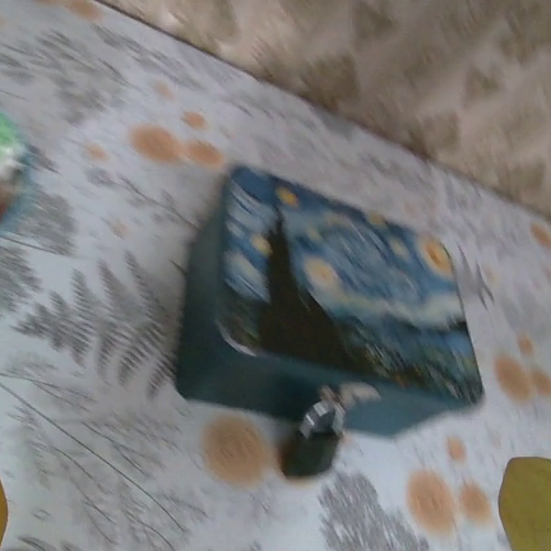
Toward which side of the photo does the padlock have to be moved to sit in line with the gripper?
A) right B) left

B) left

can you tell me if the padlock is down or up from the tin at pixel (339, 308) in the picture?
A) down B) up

A) down

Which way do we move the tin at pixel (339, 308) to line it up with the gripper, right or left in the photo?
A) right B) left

B) left

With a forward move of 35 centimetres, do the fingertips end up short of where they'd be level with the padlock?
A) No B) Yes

A) No

